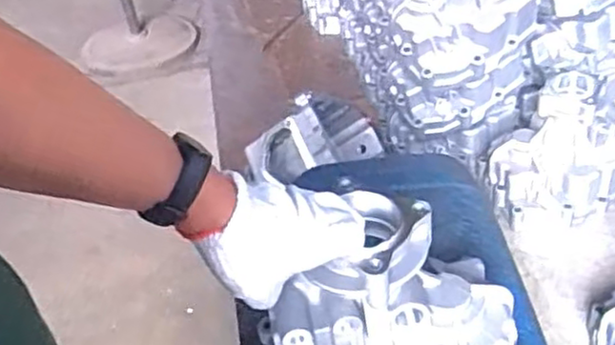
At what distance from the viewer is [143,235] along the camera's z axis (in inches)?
69.59

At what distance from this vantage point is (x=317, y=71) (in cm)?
152.3

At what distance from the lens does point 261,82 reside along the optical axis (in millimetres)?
1597

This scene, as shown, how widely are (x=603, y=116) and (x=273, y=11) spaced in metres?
1.05

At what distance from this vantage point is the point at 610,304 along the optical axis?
32.77 inches

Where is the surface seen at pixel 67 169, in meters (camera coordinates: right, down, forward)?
(-0.134, -0.002, 0.398)

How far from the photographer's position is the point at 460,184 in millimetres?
879

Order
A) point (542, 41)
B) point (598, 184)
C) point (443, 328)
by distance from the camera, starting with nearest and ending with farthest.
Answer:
point (443, 328), point (598, 184), point (542, 41)

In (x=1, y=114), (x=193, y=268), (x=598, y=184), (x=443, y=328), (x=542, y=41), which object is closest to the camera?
(x=1, y=114)

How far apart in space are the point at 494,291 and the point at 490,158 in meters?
0.55

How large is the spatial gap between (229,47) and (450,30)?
2.702ft

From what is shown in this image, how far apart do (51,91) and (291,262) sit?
19.9cm

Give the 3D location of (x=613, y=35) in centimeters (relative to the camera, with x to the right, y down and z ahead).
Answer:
(54.1, -24.2, 118.6)

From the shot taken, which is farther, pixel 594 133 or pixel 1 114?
pixel 594 133

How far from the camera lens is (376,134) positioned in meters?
1.26

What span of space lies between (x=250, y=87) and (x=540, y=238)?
801mm

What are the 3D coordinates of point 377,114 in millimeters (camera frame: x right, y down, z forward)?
(145, -119, 1423)

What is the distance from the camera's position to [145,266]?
5.570 ft

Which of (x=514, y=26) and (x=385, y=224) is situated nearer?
(x=385, y=224)

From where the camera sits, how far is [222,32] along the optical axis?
5.859ft

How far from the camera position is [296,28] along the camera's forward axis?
1.72 meters

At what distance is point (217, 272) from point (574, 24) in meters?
0.95
